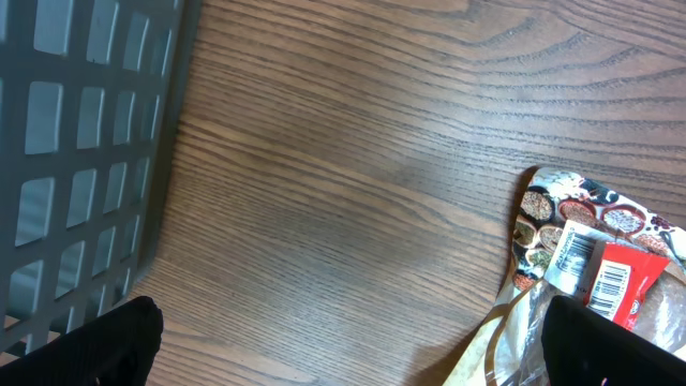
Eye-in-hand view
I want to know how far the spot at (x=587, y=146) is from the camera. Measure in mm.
The depth is 217 mm.
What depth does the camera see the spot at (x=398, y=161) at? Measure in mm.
232 mm from the camera.
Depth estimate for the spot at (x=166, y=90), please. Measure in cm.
The depth is 20.3 cm.
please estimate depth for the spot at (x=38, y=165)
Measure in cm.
Estimated at 12.5 cm.
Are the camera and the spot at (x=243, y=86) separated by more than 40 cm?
no
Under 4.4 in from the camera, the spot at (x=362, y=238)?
no
